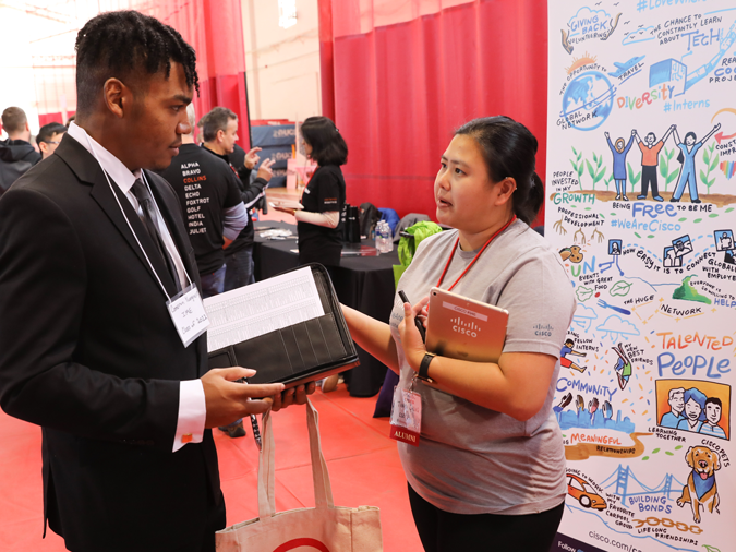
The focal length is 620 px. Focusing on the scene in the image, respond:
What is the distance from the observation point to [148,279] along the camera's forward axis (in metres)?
1.05

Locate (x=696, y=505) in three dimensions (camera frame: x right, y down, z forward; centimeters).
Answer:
(103, 72, 196)

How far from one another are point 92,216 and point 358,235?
386cm

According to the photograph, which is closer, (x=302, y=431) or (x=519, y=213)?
(x=519, y=213)

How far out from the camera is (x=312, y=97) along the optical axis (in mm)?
6930

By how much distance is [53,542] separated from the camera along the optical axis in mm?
2577

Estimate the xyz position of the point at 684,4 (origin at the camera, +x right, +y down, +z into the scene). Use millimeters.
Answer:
(948, -813, 1876)

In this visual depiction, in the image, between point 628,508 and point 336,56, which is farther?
point 336,56

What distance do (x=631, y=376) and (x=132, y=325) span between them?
5.58ft

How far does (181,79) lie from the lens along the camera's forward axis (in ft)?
3.64

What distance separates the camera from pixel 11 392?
92 centimetres

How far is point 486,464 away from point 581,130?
1.35 meters

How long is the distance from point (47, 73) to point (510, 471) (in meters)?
14.4

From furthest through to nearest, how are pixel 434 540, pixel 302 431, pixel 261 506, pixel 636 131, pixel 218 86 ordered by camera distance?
pixel 218 86 → pixel 302 431 → pixel 636 131 → pixel 434 540 → pixel 261 506

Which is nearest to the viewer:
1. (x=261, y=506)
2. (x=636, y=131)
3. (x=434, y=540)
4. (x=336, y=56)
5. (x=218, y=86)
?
(x=261, y=506)

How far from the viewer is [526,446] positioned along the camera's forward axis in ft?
4.37

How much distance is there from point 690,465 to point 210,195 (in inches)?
105

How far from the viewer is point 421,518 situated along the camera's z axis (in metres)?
1.45

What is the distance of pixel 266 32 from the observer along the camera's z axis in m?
7.94

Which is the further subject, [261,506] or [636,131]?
[636,131]

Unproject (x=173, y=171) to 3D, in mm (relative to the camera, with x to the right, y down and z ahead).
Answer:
(-1085, -582, 3413)

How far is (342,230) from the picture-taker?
190 inches

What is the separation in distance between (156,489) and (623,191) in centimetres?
172
